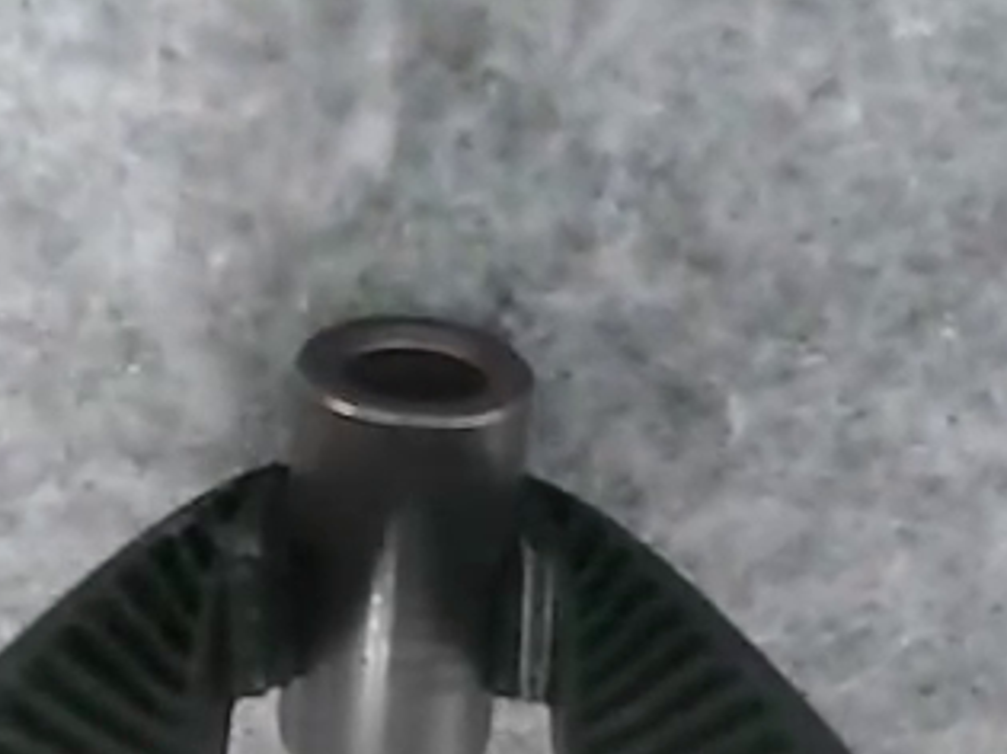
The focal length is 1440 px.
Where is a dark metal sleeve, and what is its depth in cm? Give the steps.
Location: (413, 407)
Edges: (283, 545), (512, 566)
Size in pixels = sqrt((512 - 283)^2 + (566 - 545)^2) = 230 px
Physical size ≈ 1.8 cm
Depth = focal length * physical size / size in pixels = 1440 * 1.8 / 230 = 11.3 cm
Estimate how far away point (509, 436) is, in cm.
10.8
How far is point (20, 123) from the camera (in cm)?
11.7
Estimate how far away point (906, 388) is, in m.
0.123
